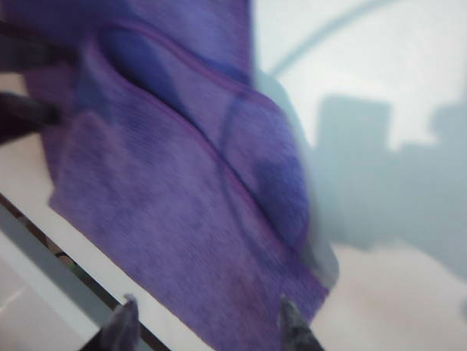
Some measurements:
Operator: right of the claw: the cloth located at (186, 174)?
Robot: No
Operator: Find the depth of the cloth. In centimetres, please. Just the number.
Robot: 17
